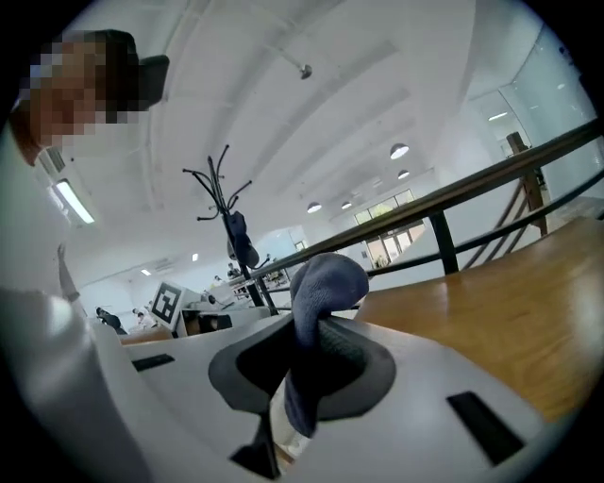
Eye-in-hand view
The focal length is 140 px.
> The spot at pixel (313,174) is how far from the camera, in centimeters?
It's roughly 563 cm from the lens.
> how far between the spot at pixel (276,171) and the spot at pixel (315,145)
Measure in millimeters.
1665 mm or so.
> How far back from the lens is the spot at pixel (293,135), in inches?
It's roughly 144 in from the lens.
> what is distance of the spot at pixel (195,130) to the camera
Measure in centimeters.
219 cm.
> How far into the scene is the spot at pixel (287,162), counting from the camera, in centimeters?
Roughly 464 cm.
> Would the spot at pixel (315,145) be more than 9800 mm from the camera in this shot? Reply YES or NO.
NO
